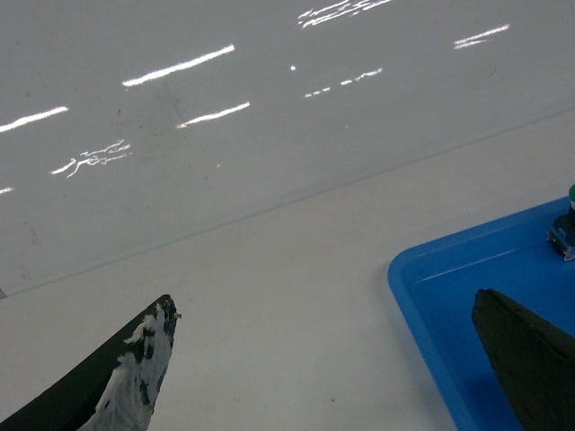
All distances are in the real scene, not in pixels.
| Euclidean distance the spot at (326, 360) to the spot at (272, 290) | 0.107 meters. |
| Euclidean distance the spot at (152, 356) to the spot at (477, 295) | 0.086 meters. |
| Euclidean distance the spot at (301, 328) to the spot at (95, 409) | 0.322 meters. |
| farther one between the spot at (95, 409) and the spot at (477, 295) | The spot at (477, 295). |
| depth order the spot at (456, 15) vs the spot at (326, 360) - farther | The spot at (456, 15). |
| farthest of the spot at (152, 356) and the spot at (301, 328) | The spot at (301, 328). |
